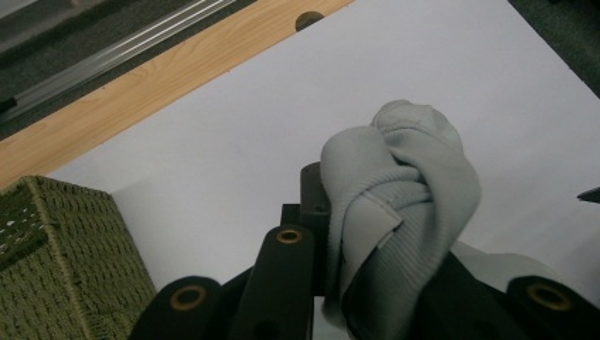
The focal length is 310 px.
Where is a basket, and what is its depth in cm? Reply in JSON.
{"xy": [78, 292], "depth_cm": 26.6}
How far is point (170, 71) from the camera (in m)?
0.454
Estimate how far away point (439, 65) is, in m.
0.415
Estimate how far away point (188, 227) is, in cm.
38.6
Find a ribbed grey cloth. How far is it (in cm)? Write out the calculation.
Location: (401, 182)
Opposite edges: (331, 221), (468, 218)
Apparent size = sqrt((468 - 331)**2 + (221 - 218)**2) = 137 px
Actual size ~ 3.2 cm
Depth = focal length * actual size / apparent size = 310 * 3.2 / 137 = 7.2 cm
